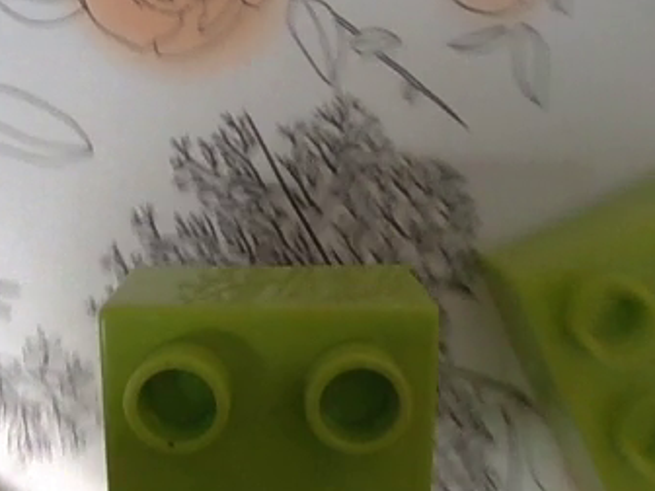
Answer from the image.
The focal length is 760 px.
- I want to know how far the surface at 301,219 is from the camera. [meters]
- That's 0.107 m.
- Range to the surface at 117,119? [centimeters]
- I'd estimate 10.3 cm.
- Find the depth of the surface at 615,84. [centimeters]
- 10.7 cm from the camera.
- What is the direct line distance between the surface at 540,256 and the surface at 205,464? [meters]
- roughly 0.049 m
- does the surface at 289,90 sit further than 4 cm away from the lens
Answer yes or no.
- Yes.
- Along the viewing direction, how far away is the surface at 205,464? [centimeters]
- The surface at 205,464 sits about 7.0 cm away.
